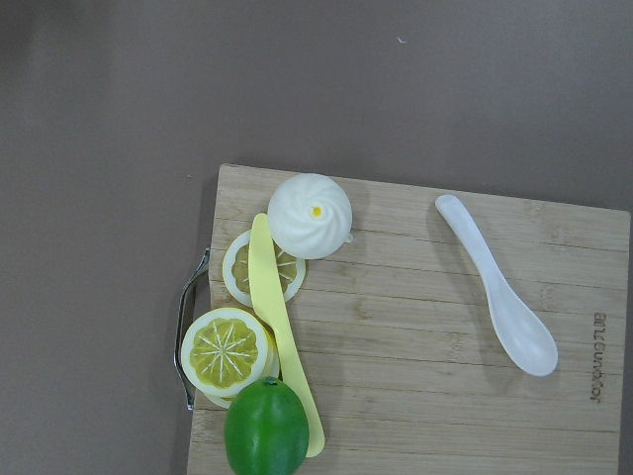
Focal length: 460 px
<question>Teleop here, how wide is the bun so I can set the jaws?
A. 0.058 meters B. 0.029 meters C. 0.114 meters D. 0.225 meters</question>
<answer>A</answer>
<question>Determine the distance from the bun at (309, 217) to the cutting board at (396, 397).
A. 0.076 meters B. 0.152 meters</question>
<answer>B</answer>
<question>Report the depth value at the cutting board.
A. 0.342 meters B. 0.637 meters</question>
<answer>A</answer>
